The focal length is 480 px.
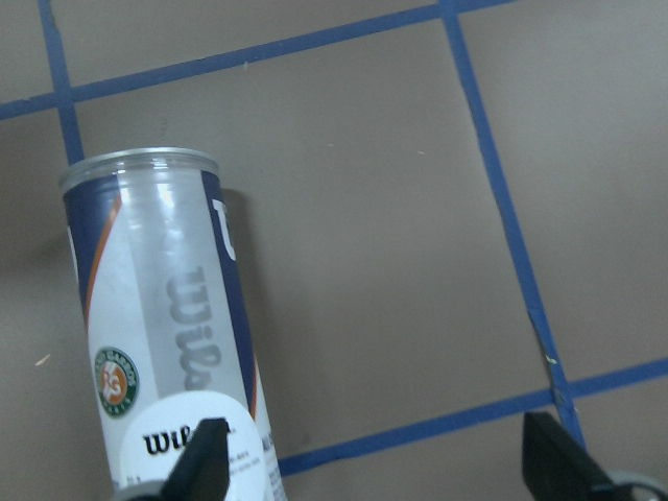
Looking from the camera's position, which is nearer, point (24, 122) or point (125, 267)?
point (125, 267)

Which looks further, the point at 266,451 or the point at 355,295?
the point at 355,295

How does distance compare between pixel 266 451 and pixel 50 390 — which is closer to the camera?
pixel 266 451

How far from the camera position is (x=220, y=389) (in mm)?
210

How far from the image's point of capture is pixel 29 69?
0.947 feet

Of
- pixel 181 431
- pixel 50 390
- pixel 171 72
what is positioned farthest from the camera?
pixel 171 72

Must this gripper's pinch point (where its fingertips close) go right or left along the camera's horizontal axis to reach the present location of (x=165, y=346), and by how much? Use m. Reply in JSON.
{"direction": "left", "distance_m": 0.084}

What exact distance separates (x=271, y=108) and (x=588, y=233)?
202mm

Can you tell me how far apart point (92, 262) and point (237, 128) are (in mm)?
121

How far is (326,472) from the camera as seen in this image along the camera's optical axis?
27.0 cm

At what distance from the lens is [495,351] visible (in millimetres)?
279

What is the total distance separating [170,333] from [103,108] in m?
0.161

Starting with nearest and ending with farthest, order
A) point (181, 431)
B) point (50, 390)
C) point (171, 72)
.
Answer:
point (181, 431) → point (50, 390) → point (171, 72)

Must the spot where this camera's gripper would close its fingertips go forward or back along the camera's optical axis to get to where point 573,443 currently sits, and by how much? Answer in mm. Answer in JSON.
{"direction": "back", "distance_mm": 36}

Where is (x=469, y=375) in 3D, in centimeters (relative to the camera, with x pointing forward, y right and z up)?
(27.7, 7.6, -7.0)

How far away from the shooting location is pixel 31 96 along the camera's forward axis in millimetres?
287

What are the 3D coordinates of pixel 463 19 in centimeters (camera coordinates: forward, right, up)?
(29.8, 7.9, 14.4)

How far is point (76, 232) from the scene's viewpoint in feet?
0.703

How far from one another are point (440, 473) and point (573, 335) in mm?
110

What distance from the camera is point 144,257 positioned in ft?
0.677

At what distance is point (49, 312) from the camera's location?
0.901ft

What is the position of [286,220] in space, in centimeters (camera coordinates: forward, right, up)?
(28.4, -2.9, 1.8)

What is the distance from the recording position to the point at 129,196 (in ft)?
0.686

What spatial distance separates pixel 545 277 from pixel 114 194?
0.234 metres

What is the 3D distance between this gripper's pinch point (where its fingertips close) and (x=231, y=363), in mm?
82

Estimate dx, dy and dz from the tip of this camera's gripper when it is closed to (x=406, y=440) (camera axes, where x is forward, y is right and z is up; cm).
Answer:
(11.2, 2.8, -4.8)

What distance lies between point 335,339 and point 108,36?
228 millimetres
